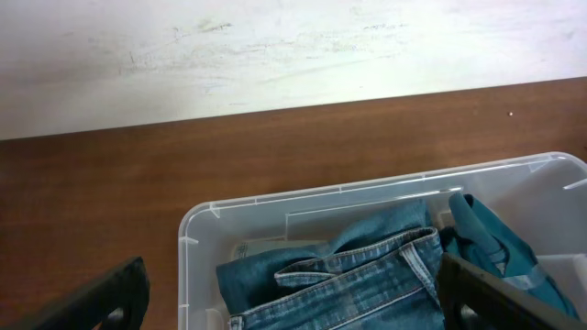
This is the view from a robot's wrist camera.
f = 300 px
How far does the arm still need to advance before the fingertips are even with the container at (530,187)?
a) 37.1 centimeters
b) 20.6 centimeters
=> b
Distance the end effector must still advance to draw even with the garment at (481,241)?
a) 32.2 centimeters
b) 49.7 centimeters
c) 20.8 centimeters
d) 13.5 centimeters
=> d
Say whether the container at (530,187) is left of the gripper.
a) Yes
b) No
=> b
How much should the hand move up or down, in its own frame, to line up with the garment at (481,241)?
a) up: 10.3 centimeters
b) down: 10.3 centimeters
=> b
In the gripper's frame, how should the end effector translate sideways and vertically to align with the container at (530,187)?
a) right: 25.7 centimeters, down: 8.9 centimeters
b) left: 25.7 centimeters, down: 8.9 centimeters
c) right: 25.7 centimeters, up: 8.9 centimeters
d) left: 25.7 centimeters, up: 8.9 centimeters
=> a
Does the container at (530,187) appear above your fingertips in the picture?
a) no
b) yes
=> b
